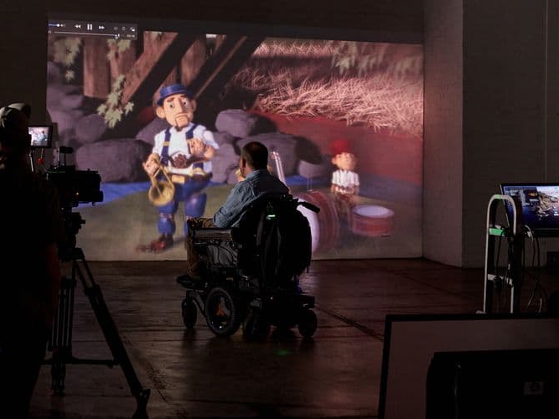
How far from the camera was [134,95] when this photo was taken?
11063 mm

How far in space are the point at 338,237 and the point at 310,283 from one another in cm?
215

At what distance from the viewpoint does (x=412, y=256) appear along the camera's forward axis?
39.5ft

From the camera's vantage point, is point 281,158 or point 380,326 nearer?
point 380,326

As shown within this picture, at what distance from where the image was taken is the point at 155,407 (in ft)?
15.8

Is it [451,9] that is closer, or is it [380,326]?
[380,326]

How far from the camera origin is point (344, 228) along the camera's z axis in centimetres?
1177

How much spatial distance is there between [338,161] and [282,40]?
4.99 ft

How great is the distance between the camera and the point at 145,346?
639 centimetres

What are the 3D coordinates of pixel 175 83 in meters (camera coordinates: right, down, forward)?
(-1.15, -1.40, 11.18)

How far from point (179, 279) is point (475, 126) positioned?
5.14 metres

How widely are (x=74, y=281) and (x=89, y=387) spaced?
0.78 metres

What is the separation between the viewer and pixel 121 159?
1107 centimetres

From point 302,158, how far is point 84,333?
522 centimetres

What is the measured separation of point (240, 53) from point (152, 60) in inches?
39.3

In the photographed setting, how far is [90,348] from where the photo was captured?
20.8 ft

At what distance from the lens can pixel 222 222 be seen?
6805 mm

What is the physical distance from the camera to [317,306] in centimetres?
820

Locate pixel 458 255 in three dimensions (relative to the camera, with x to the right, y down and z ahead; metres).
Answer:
(1.99, 0.51, 11.25)

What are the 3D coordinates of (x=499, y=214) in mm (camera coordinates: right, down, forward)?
(2462, 61, 11274)

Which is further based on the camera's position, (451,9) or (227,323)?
(451,9)
